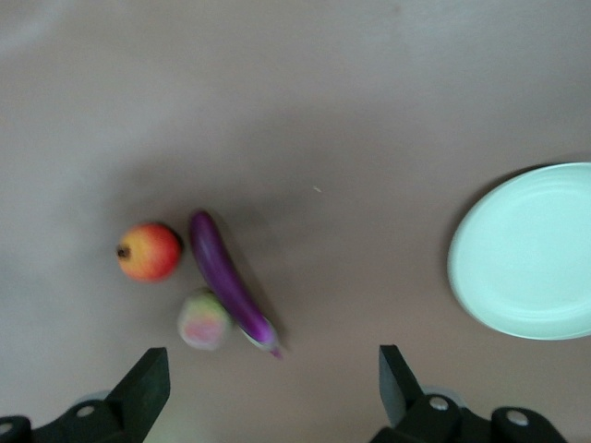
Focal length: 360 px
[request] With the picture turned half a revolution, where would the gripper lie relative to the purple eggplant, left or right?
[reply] left
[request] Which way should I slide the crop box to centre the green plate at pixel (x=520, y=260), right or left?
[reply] right
